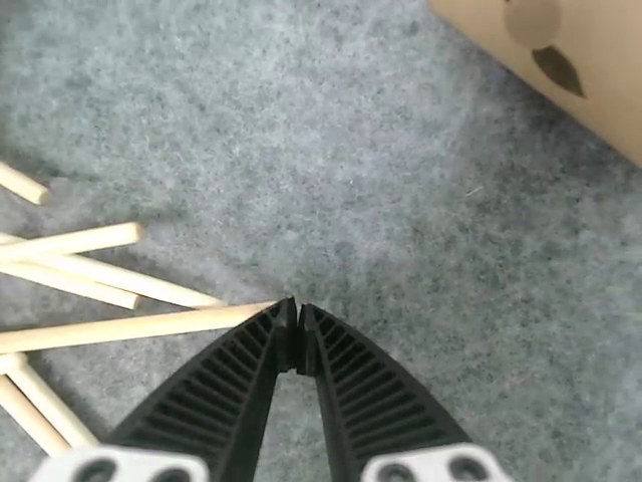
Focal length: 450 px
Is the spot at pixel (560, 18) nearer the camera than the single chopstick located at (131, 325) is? Yes
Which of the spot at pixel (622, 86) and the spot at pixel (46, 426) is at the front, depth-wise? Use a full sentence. Looking at the spot at pixel (622, 86) and the spot at pixel (46, 426), what sits nearer the lens is the spot at pixel (622, 86).
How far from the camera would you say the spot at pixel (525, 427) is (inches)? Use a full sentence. Looking through the camera, the spot at pixel (525, 427) is about 5.2 in away.
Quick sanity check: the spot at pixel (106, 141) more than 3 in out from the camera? Yes
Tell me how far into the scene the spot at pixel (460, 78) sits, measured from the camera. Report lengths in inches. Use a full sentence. The z-distance from the camera to the spot at pixel (460, 78) is 5.6 in.
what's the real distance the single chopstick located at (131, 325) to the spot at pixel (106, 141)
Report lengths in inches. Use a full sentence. Taking depth into account, the single chopstick located at (131, 325) and the spot at pixel (106, 141) are 2.3 in apart.
